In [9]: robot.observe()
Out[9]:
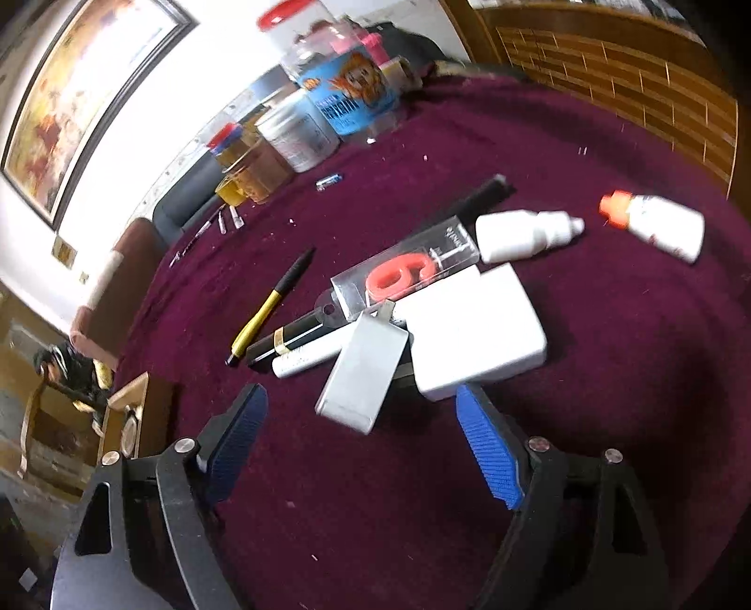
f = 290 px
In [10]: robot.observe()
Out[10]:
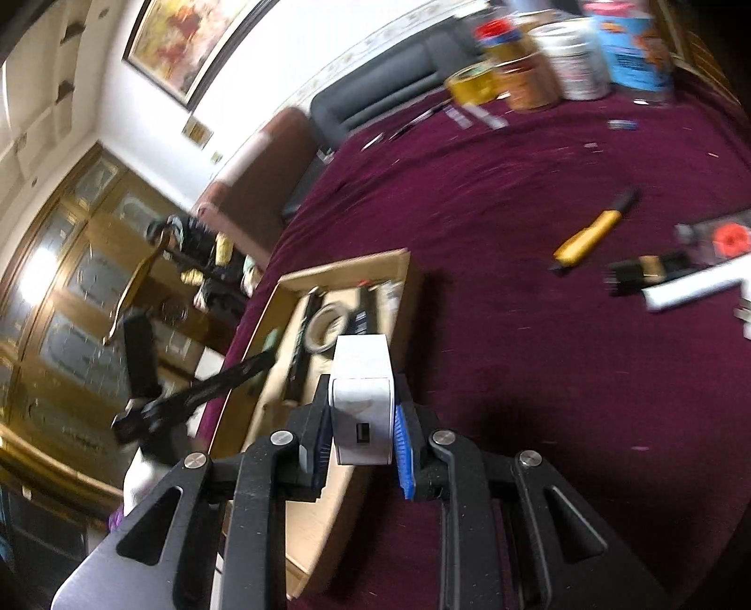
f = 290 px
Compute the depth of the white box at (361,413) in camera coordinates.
around 103 mm
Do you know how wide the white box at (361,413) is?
around 25 mm
